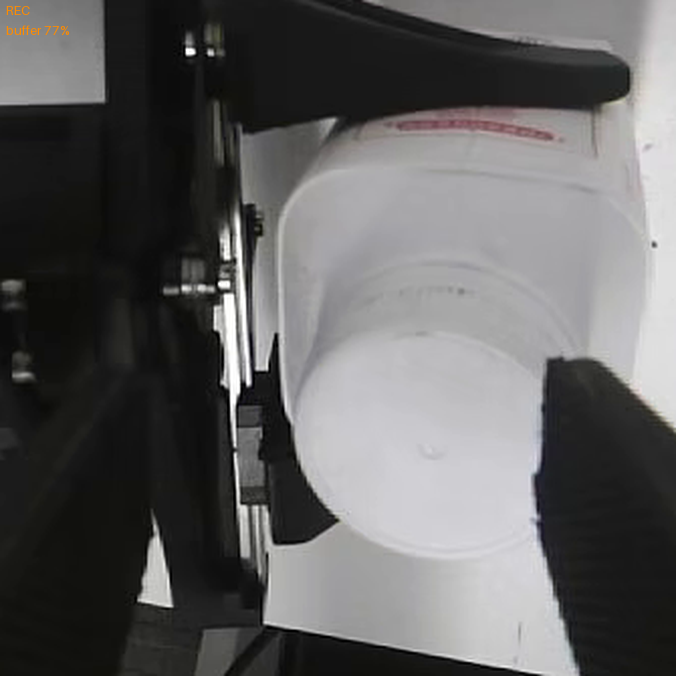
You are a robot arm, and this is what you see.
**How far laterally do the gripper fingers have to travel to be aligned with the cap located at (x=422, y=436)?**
Right 0.4 inches.

